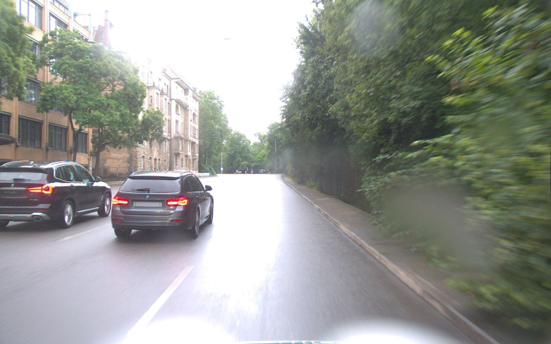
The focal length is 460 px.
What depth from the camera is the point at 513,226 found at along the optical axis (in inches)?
147

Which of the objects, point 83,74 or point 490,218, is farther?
point 83,74

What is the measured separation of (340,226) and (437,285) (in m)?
6.82

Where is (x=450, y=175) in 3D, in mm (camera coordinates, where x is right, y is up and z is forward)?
(2649, -96, 7208)

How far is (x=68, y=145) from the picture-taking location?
185 ft

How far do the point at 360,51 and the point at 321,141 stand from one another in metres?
13.1

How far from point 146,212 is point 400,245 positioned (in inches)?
190

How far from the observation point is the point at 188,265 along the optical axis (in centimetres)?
740

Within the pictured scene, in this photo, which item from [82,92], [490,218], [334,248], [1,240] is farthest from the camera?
[82,92]

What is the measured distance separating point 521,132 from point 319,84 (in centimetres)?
1649

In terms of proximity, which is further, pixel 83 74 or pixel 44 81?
pixel 44 81

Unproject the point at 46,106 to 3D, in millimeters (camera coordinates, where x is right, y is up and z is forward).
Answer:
(-20896, 5337, 41384)

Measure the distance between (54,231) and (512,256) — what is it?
33.4 ft

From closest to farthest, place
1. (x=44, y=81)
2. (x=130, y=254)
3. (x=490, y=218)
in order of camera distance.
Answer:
(x=490, y=218)
(x=130, y=254)
(x=44, y=81)

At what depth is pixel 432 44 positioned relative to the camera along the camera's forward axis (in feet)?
25.0

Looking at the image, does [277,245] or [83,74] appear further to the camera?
[83,74]

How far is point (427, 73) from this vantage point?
8.75 metres

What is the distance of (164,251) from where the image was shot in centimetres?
878

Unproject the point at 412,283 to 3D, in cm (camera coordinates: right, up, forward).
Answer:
(176, -146, 616)

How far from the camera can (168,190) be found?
29.4ft

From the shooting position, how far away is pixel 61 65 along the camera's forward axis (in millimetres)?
44706

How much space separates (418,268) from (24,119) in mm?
49267

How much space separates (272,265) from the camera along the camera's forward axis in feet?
25.3
